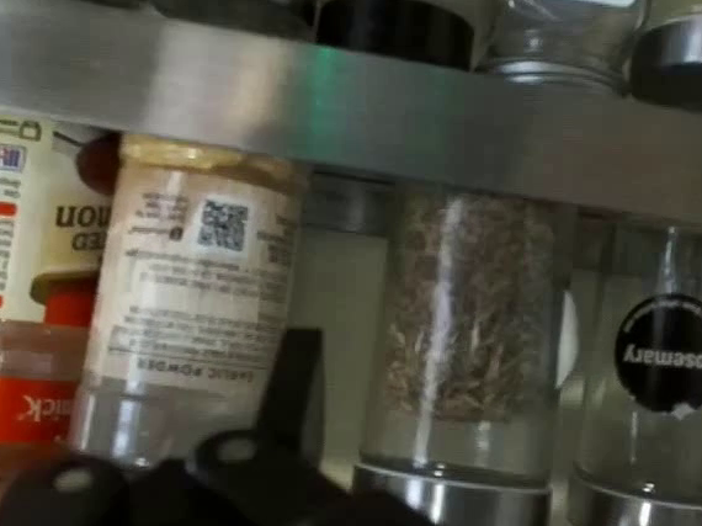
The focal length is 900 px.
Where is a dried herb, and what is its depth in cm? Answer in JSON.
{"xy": [469, 288], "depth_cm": 19.5}
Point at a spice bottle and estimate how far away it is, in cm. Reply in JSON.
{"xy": [26, 168], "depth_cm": 20.5}
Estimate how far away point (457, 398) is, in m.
0.195
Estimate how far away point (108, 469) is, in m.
0.109
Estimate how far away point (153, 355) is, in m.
0.190
